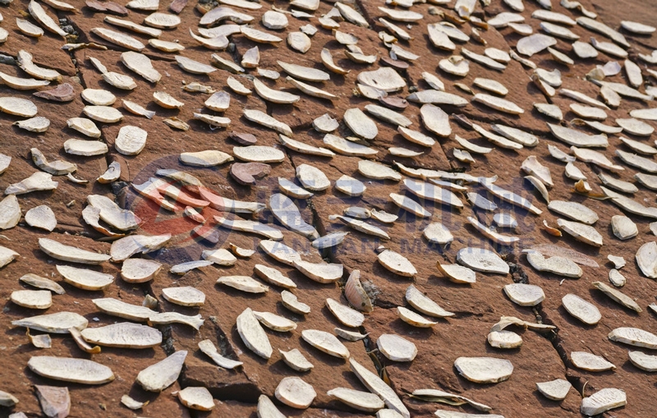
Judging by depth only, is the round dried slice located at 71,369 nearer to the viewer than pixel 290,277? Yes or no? yes
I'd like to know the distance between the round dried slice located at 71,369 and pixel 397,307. 362 mm or so.
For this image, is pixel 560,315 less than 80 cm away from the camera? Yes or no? no
